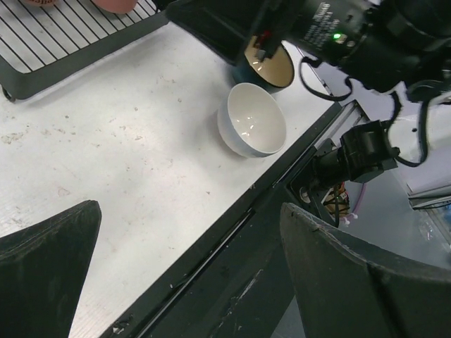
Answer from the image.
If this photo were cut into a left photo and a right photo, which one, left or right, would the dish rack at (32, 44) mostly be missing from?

right

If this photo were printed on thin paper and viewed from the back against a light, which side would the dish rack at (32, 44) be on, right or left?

right

